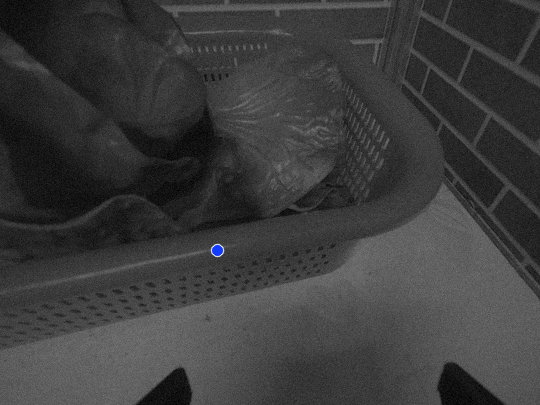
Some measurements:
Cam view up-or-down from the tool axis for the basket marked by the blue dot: up
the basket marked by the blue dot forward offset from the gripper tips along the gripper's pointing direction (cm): 2
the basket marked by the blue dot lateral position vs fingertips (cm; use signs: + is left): +4
